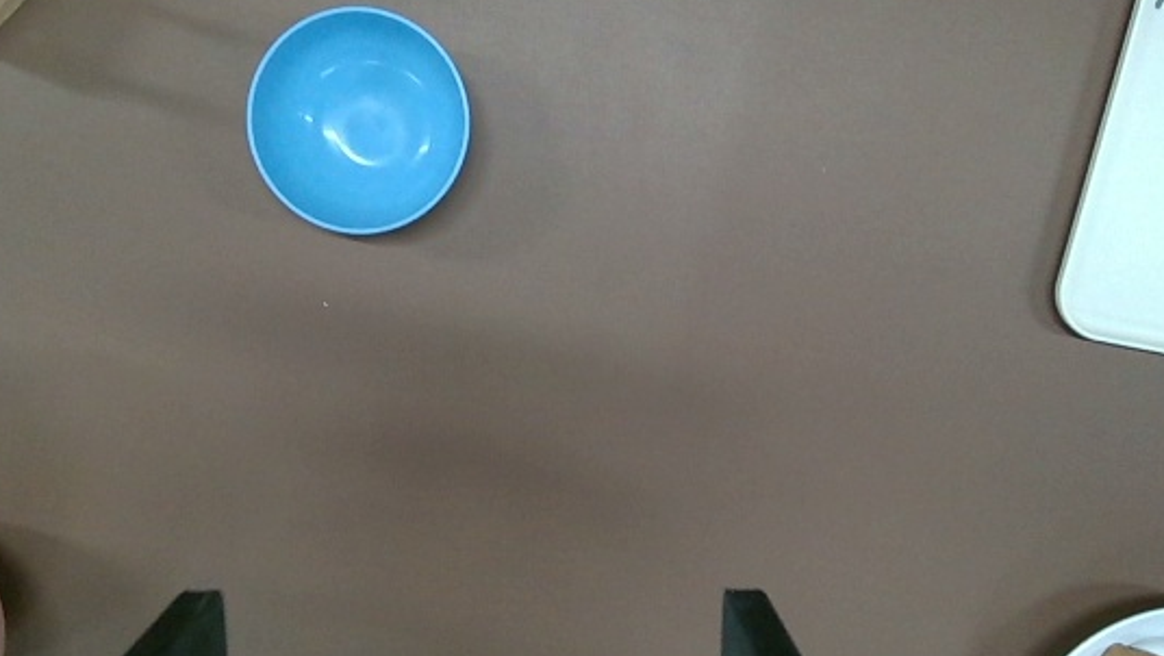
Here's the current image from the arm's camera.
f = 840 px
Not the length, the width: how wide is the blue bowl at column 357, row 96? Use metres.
approx. 0.132 metres
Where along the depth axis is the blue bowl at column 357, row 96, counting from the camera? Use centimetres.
approx. 53.5 centimetres
